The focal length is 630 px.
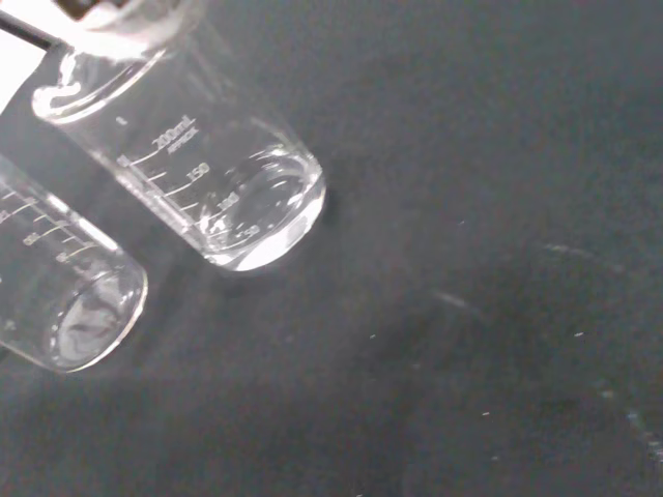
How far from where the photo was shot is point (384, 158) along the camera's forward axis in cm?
26.8

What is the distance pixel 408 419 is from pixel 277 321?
0.238ft

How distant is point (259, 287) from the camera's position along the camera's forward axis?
257mm

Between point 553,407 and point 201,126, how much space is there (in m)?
0.146

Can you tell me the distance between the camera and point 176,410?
9.35 inches

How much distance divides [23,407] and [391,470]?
0.190 m

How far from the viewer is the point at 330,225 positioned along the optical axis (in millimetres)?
259

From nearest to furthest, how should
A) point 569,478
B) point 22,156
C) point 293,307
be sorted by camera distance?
point 569,478 → point 293,307 → point 22,156

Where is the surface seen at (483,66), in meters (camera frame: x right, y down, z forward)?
(0.064, -0.079, 0.273)

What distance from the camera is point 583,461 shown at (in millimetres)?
156

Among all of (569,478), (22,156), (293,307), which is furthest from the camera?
(22,156)

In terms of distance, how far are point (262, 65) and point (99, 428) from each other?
0.226m

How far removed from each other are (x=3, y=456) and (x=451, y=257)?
0.684 ft

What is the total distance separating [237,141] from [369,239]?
62 mm

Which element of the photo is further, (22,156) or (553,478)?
(22,156)

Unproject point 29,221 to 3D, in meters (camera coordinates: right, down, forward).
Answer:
(-0.122, -0.011, 0.255)

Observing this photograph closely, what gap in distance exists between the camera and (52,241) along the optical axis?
0.265m

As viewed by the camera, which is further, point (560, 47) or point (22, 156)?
point (22, 156)

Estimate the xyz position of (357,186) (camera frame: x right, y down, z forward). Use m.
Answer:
(0.010, -0.026, 0.265)

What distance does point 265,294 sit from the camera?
0.253m

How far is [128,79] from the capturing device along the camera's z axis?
20.5cm

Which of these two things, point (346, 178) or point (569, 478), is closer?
point (569, 478)

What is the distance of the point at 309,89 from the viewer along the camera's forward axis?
33.5 cm
